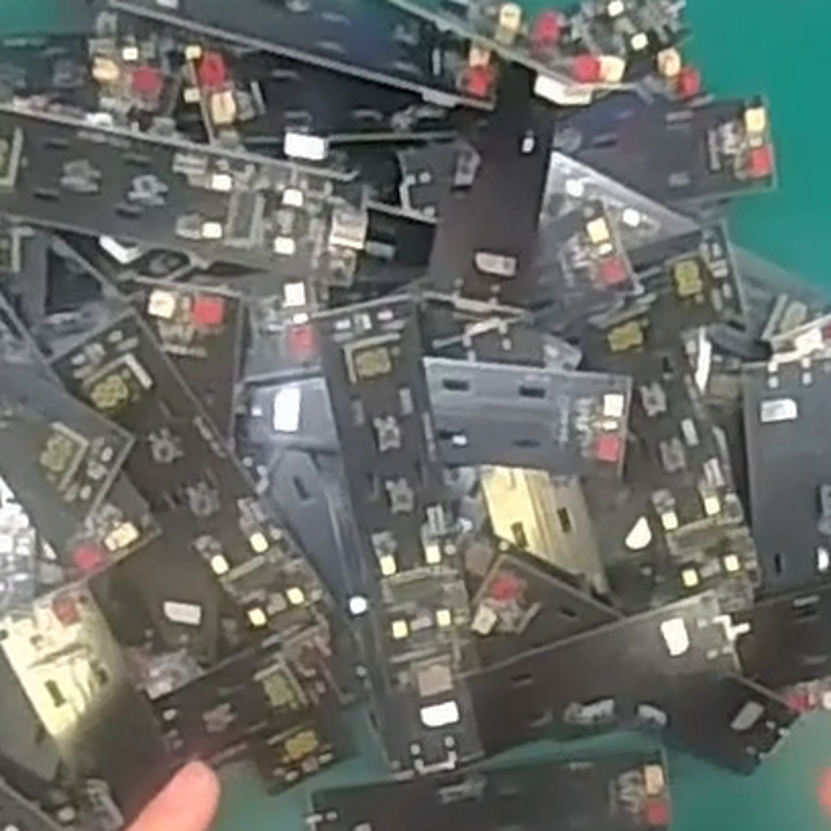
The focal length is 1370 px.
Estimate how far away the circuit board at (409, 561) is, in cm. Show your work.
Endpoints: (374, 300), (435, 770)
True size ≈ 11.2 cm
Size in pixels = √((435 - 374)² + (770 - 300)²) = 474 px
Distance = focal length × true size / size in pixels = 1370 × 11.2 / 474 = 32.4 cm
